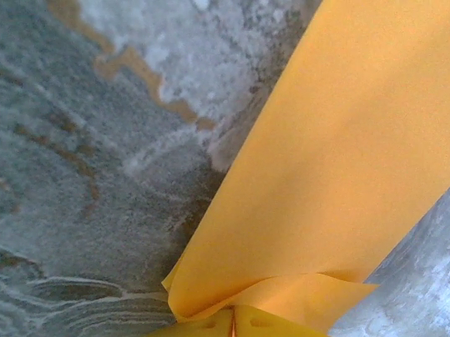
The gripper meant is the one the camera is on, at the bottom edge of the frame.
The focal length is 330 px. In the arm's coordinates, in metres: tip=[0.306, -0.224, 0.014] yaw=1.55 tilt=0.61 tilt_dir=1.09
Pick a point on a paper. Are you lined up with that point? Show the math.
Paper: pixel (346, 150)
Spot straight below the gripper: (229, 323)
Gap right in the image ≈ 0.029 m
Gap up in the image ≈ 0.049 m
Image right, in the arm's axes = (cos(yaw), sin(yaw)) = (cos(1.55), sin(1.55)) = (0.021, 1.000)
Image up, in the arm's axes = (-sin(yaw), cos(yaw)) = (-1.000, 0.021)
Move = gap right * image right + gap up * image up = 0.029 * (0.021, 1.000) + 0.049 * (-1.000, 0.021) = (-0.048, 0.030) m
Target = tip + move = (0.306, -0.224) + (-0.048, 0.030) = (0.258, -0.194) m
Distance to move = sqrt((-0.048)^2 + 0.030^2) = 0.057 m
Lined up (within 0.02 m)? 0.057 >= 0.02, so no
